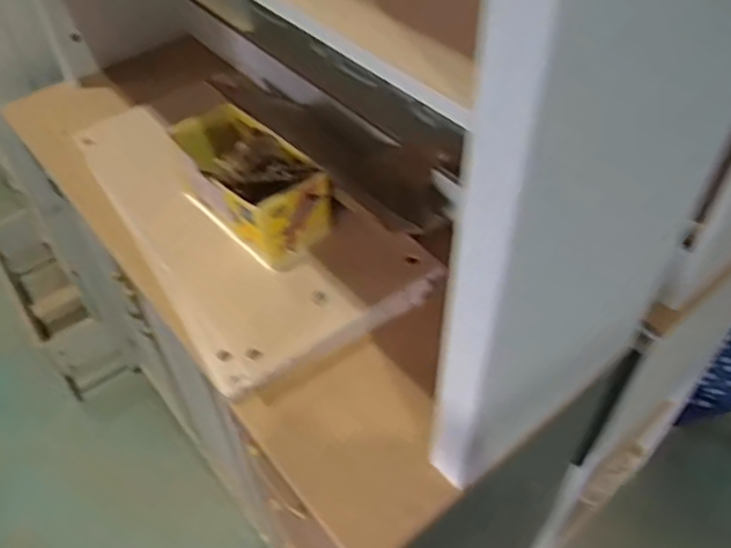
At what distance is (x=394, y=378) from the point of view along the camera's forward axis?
0.759 m

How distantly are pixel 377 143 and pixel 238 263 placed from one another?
0.937 ft

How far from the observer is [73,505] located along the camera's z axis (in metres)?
1.593

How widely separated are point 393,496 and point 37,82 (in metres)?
1.009

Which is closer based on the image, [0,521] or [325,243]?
[325,243]

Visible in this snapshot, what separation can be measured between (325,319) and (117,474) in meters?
1.122

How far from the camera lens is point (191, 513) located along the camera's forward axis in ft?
5.091

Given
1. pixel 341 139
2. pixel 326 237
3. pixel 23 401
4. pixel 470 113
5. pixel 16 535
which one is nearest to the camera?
pixel 470 113

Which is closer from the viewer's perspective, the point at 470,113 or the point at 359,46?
the point at 470,113

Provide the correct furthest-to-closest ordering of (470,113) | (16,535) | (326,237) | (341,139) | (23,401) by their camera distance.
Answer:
(23,401) → (16,535) → (341,139) → (326,237) → (470,113)

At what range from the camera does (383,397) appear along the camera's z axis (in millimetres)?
739

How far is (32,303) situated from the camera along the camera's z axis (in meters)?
2.040

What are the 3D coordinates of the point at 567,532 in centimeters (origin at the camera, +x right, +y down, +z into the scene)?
(47.4, 60.9, 157.3)

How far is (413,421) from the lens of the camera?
0.719 m

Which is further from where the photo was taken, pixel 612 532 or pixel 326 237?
pixel 612 532

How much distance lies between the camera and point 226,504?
1.550 m

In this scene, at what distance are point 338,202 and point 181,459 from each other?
104.9cm

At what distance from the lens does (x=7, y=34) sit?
1.136 m

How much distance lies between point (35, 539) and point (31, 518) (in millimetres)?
57

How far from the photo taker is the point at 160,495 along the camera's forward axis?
158.0cm

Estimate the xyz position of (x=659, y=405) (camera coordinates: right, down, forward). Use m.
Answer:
(0.654, 0.292, 1.497)

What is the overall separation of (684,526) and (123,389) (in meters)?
1.452

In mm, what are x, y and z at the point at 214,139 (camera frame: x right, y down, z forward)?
(-203, -181, 874)
